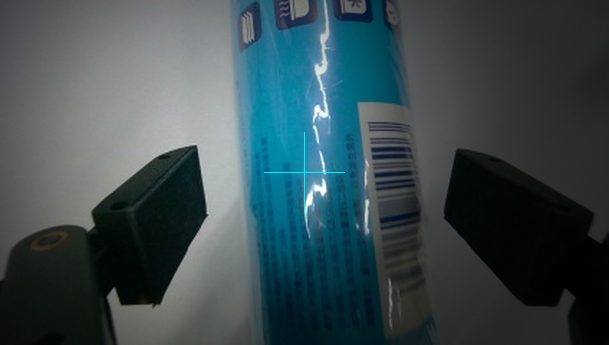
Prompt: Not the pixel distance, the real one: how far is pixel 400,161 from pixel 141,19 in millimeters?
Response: 146

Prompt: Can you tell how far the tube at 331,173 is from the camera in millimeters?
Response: 80

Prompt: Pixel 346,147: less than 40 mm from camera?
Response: No.

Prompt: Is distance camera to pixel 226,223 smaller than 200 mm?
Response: Yes.

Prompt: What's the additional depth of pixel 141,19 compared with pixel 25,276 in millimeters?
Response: 98

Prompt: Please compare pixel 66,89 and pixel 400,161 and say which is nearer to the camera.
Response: pixel 400,161

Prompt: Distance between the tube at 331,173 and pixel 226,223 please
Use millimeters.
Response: 78

